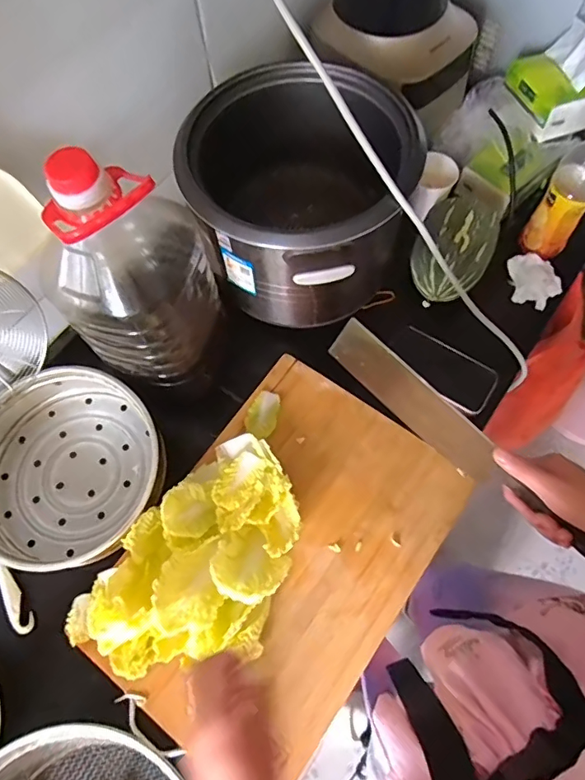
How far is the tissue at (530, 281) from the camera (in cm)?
71.3
